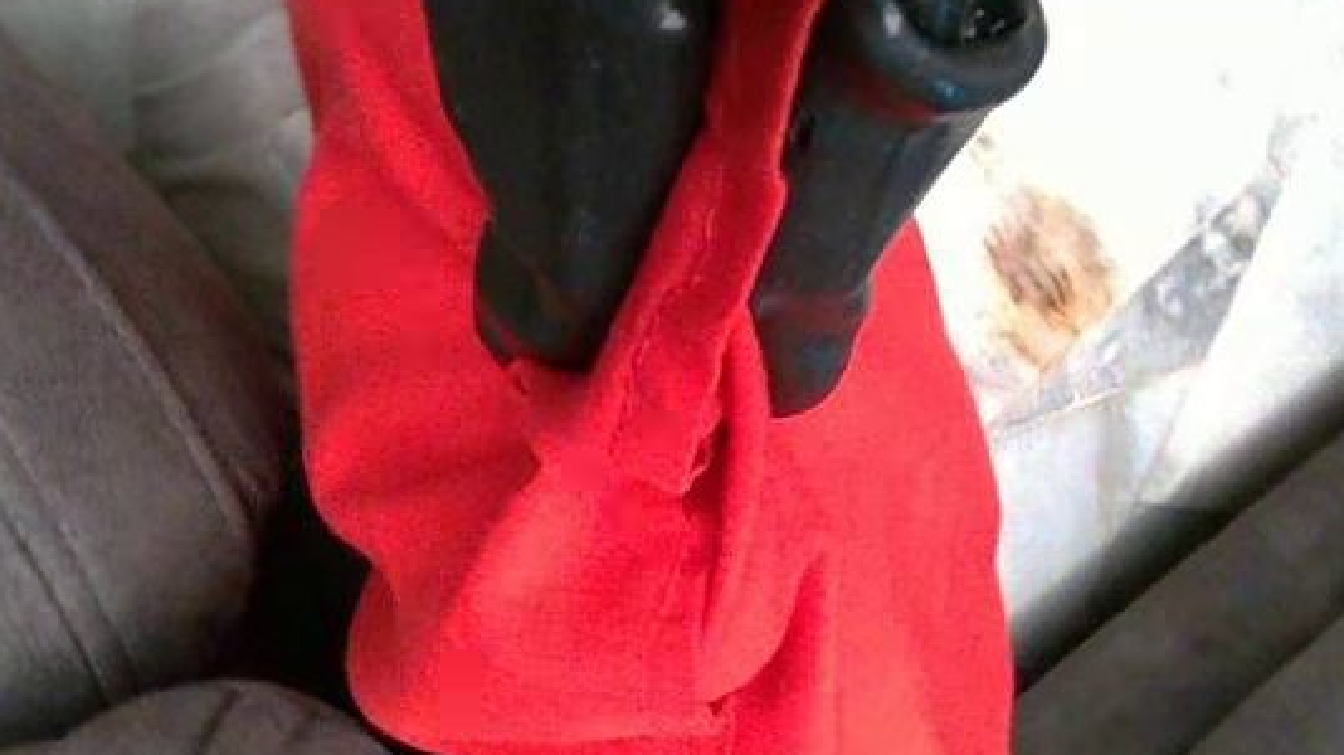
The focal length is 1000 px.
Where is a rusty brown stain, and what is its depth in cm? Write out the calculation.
Location: (1053, 270)
Edge pixels: (995, 307), (1090, 225)
Apparent size = sqrt((1090 - 995)^2 + (307 - 225)^2) = 125 px
Physical size: about 10.7 cm
Distance = focal length * physical size / apparent size = 1000 * 10.7 / 125 = 85.6 cm
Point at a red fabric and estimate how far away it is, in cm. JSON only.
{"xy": [705, 625], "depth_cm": 8.2}
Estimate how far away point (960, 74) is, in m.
0.057
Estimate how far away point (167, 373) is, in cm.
20.7
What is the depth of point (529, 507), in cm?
7.9
